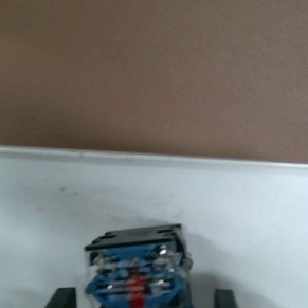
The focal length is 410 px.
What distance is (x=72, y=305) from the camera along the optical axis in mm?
153

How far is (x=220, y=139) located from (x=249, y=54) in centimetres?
6.5

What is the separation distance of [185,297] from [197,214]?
4.1 centimetres

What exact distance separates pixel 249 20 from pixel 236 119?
7.1cm

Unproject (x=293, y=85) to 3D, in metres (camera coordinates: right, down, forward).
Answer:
(0.101, -0.050, 0.293)

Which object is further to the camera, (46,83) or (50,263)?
(46,83)

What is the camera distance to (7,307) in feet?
0.733

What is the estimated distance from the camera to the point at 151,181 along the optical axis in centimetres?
20.7

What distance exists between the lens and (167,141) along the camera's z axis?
0.308 m

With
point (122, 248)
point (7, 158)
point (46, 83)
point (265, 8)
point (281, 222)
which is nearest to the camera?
point (122, 248)

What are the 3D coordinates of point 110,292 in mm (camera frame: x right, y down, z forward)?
(-17, 54, 160)

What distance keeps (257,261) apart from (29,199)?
0.122 meters

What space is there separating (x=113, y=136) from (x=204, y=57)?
0.295 feet

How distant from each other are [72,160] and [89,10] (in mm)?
145

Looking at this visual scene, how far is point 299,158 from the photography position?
0.296 m

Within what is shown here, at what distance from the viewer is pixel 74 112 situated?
1.037ft

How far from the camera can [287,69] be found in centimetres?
29.2

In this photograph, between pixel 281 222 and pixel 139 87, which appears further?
pixel 139 87

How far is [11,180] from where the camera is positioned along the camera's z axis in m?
0.220

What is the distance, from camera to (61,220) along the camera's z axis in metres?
0.216

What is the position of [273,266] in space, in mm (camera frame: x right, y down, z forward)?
(60, 56, 200)

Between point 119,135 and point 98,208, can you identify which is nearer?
point 98,208

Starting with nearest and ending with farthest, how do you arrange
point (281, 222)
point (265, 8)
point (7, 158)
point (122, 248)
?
1. point (122, 248)
2. point (281, 222)
3. point (7, 158)
4. point (265, 8)
